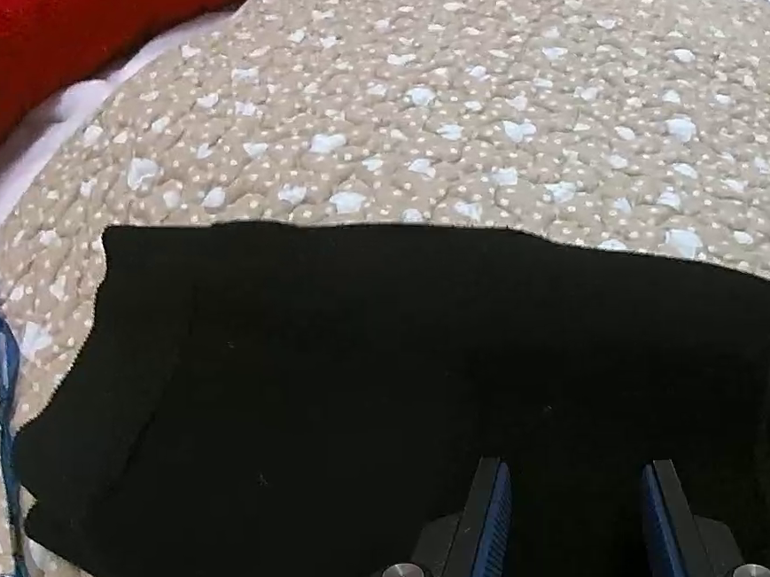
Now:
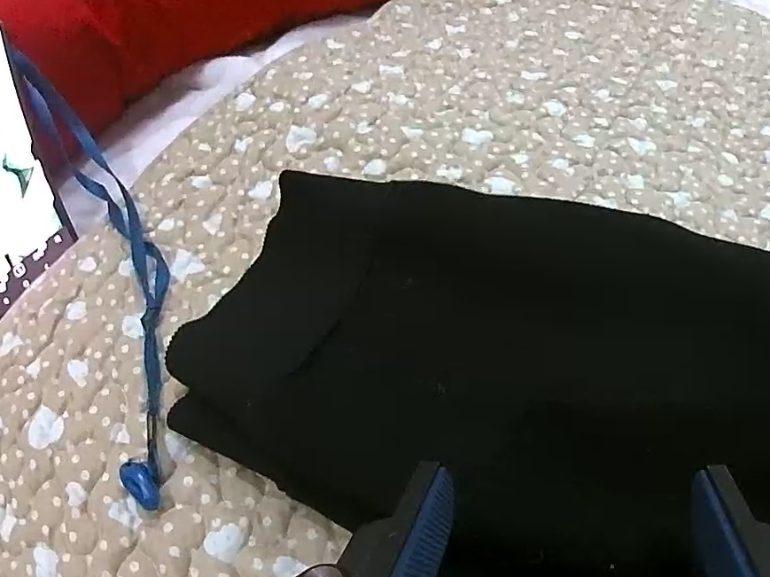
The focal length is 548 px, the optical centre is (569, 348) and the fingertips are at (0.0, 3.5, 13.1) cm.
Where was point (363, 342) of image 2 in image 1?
[183, 433]
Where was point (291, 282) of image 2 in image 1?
[116, 362]
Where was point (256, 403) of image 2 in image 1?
[82, 519]
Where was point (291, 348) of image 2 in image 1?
[115, 448]
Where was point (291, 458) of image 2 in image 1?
[134, 567]
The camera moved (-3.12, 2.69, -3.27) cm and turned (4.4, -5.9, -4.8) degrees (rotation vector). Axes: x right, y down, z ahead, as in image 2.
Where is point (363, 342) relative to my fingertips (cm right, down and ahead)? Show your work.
In image 1: (183, 433)
Lens distortion: too large to triangulate
Estimated depth ≈ 16.6 cm
Right of the camera ≈ -6.6 cm
Down from the camera ≈ -0.2 cm
From the fingertips = (right, down, depth) − fingertips = (-6.6, -0.2, 16.6) − (0.0, 3.5, 13.1) = (-6.6, -3.7, 3.5) cm
Is that point where the fingertips would close? no
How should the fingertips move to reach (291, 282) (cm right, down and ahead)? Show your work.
In image 1: (116, 362)
Lens distortion: too large to triangulate
Estimated depth ≈ 17.6 cm
Right of the camera ≈ -9.9 cm
Down from the camera ≈ -2.4 cm
From the fingertips = (right, down, depth) − fingertips = (-9.9, -2.4, 17.6) − (0.0, 3.5, 13.1) = (-9.9, -5.9, 4.5) cm
Is that point where the fingertips would close? no
